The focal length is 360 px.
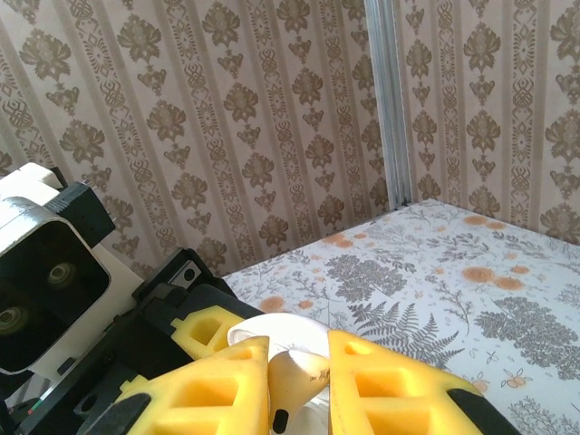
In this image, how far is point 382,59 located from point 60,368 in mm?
771

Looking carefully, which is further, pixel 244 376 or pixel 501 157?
pixel 501 157

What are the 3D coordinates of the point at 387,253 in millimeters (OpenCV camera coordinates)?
(164, 62, 613)

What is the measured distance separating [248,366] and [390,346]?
15.14 inches

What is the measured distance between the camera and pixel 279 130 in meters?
0.717

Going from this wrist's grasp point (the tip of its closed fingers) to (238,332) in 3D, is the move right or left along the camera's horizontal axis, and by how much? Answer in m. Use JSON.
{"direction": "left", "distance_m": 0.018}

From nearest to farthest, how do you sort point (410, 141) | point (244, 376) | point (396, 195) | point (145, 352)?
point (244, 376), point (145, 352), point (410, 141), point (396, 195)

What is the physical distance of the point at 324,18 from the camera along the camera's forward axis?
0.692 meters

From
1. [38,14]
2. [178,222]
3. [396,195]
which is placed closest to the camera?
[38,14]

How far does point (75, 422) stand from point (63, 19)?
24.45 inches

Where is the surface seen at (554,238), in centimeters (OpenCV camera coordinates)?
(40.7, 3.4, 54.4)

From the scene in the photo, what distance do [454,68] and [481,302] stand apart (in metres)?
0.414

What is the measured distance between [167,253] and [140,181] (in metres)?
0.148

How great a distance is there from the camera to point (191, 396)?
7.0 cm

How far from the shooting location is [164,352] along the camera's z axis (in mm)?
154

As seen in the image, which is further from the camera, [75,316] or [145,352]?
[145,352]

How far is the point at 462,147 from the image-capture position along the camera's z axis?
665mm

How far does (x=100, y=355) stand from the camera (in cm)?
13.5

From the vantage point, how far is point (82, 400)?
126mm

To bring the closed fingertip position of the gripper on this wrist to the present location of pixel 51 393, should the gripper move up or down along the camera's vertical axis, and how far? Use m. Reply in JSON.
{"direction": "down", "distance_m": 0.030}

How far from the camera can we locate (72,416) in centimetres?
12.8

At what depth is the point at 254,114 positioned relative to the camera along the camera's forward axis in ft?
2.260

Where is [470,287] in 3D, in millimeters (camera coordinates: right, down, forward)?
(243, 96, 480)

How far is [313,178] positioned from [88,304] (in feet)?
2.189

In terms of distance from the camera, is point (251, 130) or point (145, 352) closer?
point (145, 352)

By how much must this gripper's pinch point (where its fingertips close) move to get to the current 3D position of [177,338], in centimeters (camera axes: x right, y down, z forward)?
(-4.5, 1.0, 3.9)

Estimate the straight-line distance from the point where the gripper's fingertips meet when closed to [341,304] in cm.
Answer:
43.2
